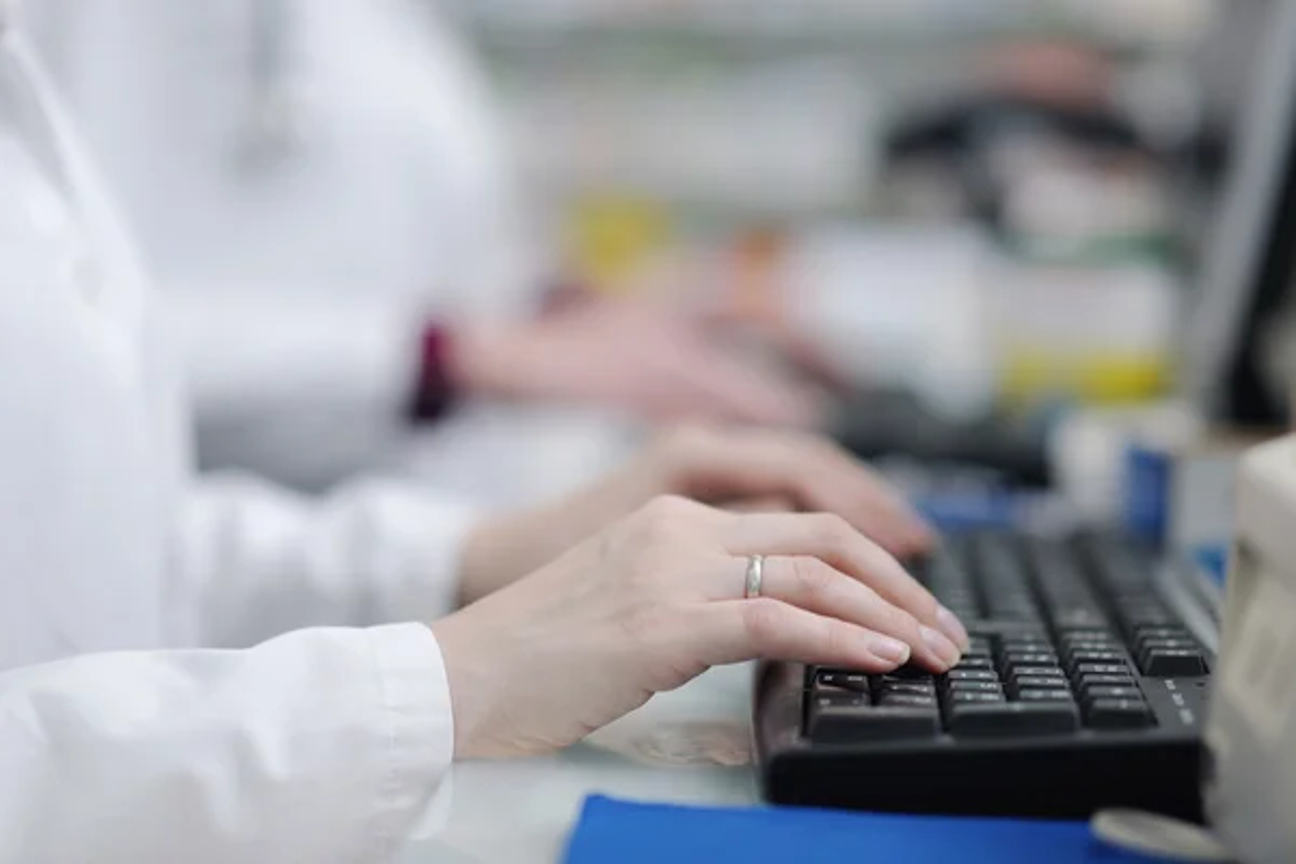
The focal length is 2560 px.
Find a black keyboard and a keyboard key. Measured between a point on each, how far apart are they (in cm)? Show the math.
Black keyboard: pixel (1007, 700), depth ~ 73.8 cm
Keyboard key: pixel (1011, 720), depth ~ 72.3 cm
Difference across the image ~ 0.4 cm
Depth difference = 73.8 - 72.3 = 1.5 cm
Straight-line distance = sqrt(difference across the image**2 + depth difference**2) = sqrt(0.4**2 + 1.5**2) = 1.6 cm
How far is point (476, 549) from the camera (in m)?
1.02
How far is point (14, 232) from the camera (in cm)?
89.6
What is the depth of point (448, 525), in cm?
103.9
